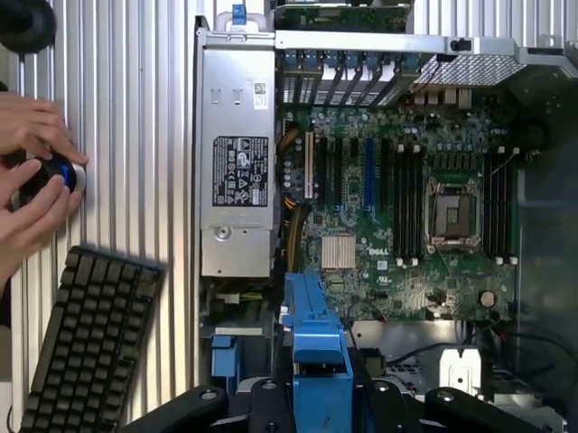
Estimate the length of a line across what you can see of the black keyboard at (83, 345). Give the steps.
Actual span ≈ 12.1 cm
Edges: (45, 335), (136, 360)
Span in pixels = √((136 − 45)² + (360 − 335)²) = 94 px
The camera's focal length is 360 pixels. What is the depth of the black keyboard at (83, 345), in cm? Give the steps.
Distance = focal length × actual span ÷ span in pixels = 360 × 12.1 ÷ 94 = 46.3 cm
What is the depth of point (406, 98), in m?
0.47
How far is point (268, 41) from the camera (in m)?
0.32
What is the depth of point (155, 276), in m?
0.47
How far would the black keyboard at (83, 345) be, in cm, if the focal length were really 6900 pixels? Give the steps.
Distance = focal length × actual span ÷ span in pixels = 6900 × 12.1 ÷ 94 = 888.2 cm
